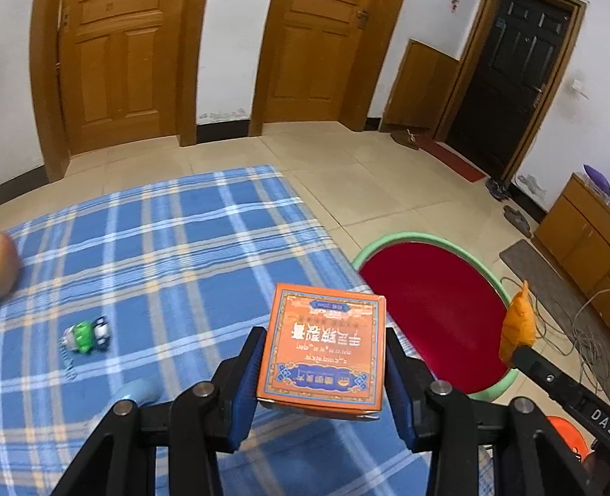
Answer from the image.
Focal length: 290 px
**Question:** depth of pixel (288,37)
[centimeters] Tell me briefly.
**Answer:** The depth of pixel (288,37) is 155.2 centimeters.

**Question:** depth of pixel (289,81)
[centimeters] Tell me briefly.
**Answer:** Pixel (289,81) lies at roughly 182.6 centimeters from the camera.

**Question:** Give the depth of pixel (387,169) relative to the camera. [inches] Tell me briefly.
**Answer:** The range from the camera to pixel (387,169) is 69.7 inches.

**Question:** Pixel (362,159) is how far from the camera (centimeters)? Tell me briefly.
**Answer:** The range from the camera to pixel (362,159) is 179.8 centimeters.

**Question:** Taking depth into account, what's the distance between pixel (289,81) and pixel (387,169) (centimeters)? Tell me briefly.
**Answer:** Pixel (289,81) and pixel (387,169) sit about 95.9 centimeters from each other.

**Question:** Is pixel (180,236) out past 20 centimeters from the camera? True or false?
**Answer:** true

